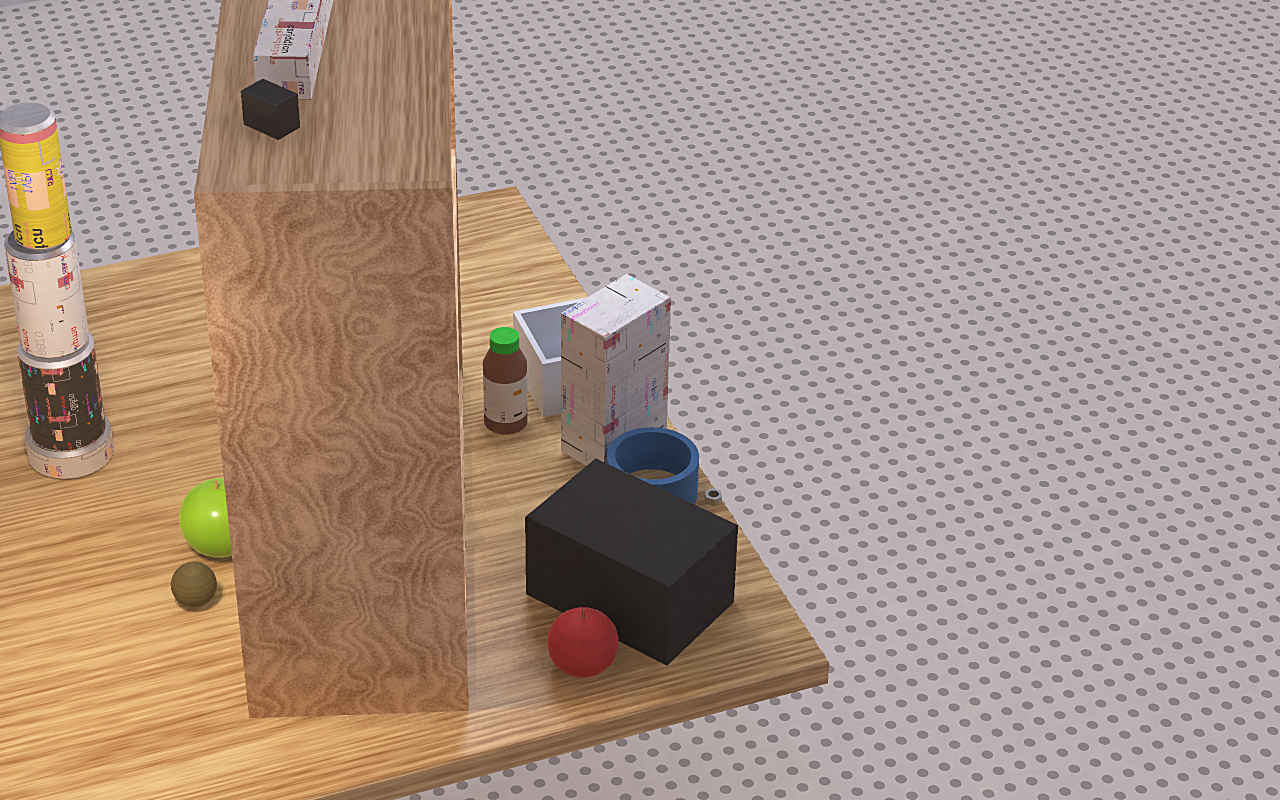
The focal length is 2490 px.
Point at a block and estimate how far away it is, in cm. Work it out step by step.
Pixel: (270, 109)
Opposite edges: (241, 96), (299, 122)
Span in the image = sqrt((299 - 241)**2 + (122 - 96)**2) = 64 px
Physical span ~ 5.0 cm
Distance = focal length * physical span / span in the image = 2490 * 5.0 / 64 = 194.5 cm
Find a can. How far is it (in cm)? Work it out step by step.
Pixel: (63, 399)
Opposite edges: (25, 399), (100, 389)
Span in the image = sqrt((100 - 25)**2 + (399 - 389)**2) = 76 px
Physical span ~ 7.3 cm
Distance = focal length * physical span / span in the image = 2490 * 7.3 / 76 = 239.2 cm
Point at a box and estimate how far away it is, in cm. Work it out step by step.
Pixel: (613, 366)
Opposite edges: (616, 280), (616, 437)
Span in the image = 437 - 280 = 157 px
Physical span ~ 15.7 cm
Distance = focal length * physical span / span in the image = 2490 * 15.7 / 157 = 249.0 cm
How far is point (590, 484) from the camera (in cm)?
234.9
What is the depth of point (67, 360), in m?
2.410
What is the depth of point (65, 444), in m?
2.462
